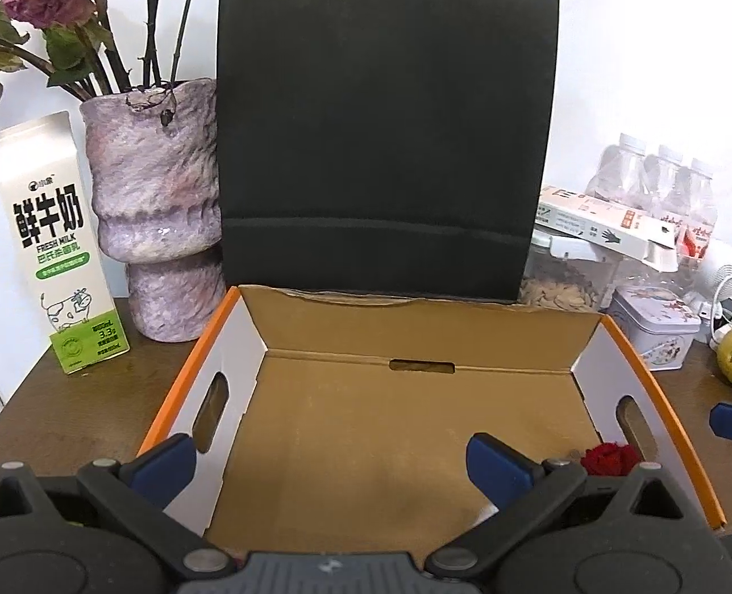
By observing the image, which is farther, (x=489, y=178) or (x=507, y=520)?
(x=489, y=178)

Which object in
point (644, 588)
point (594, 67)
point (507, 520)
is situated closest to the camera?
point (644, 588)

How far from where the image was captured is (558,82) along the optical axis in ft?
1.224

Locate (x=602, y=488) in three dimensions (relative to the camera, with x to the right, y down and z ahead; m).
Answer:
(0.056, 0.043, 0.080)

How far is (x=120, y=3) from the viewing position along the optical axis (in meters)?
0.309

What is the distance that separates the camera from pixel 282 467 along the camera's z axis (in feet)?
0.884

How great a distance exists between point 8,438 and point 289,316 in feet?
0.912

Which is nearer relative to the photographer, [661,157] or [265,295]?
[265,295]

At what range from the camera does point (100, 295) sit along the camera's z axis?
32.5 centimetres

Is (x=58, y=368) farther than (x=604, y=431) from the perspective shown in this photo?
Yes

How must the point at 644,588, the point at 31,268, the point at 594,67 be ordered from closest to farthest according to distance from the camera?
the point at 644,588 → the point at 31,268 → the point at 594,67

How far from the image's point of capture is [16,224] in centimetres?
25.0

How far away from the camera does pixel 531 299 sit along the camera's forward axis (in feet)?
1.199

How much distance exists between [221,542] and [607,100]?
0.537 meters

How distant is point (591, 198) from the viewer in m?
0.388

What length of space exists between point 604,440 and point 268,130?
1.177 feet

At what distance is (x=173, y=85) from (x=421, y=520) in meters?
0.353

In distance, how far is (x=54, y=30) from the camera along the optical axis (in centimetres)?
21.8

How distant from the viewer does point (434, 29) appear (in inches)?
10.14

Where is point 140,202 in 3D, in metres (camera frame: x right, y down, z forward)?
(-0.176, -0.078, 0.295)

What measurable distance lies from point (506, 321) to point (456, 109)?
17.7cm

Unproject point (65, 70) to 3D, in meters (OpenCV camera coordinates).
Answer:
(-0.234, -0.191, 0.241)

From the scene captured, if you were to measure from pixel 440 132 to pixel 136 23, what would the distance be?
1.088ft
